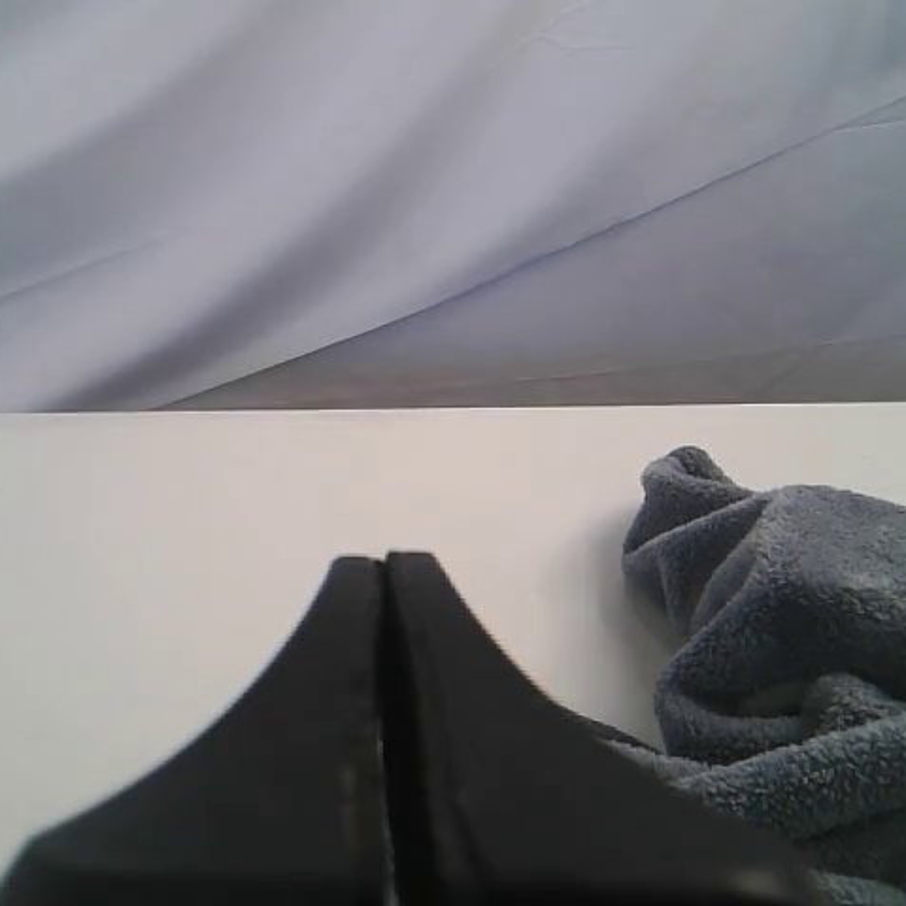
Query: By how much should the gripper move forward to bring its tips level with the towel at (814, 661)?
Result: 0.16 meters
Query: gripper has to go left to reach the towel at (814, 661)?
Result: Nope
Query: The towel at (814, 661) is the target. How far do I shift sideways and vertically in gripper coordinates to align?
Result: Right 0.14 meters / down 0.12 meters
